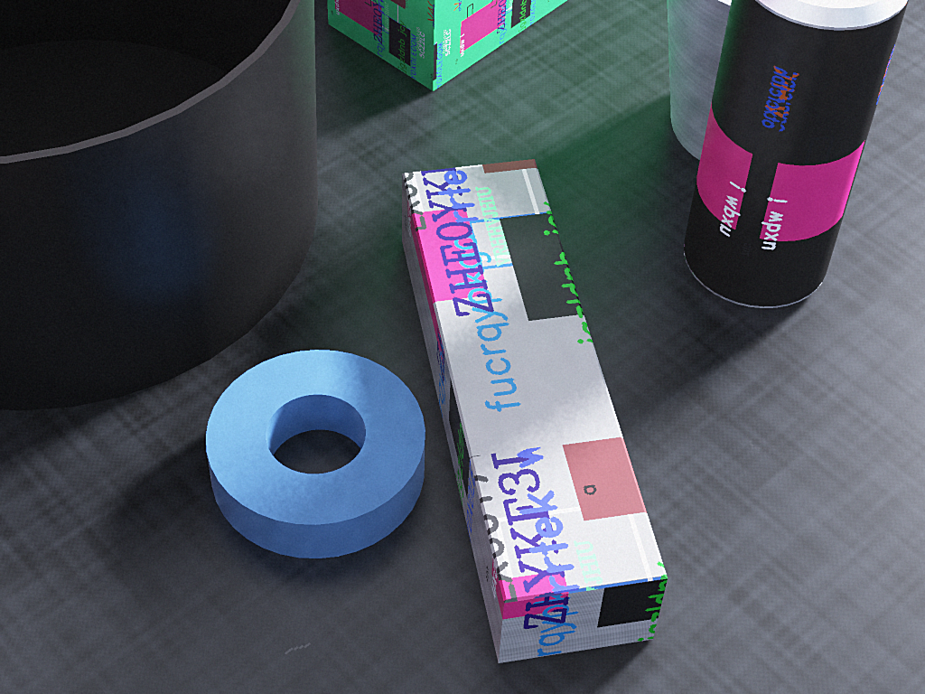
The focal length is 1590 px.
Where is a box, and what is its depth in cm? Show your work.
Location: (527, 417)
Opposite edges: (445, 425), (606, 388)
Size in pixels = sqrt((606 - 445)^2 + (425 - 388)^2) = 165 px
Physical size ≈ 5.5 cm
Distance = focal length * physical size / size in pixels = 1590 * 5.5 / 165 = 53.0 cm
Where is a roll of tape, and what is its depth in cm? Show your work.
Location: (318, 500)
Opposite edges: (207, 454), (424, 454)
Size in pixels = 424 - 207 = 217 px
Physical size ≈ 6.9 cm
Distance = focal length * physical size / size in pixels = 1590 * 6.9 / 217 = 50.6 cm
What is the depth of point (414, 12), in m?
0.624
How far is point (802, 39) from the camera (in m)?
0.479
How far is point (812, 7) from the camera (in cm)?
47.4
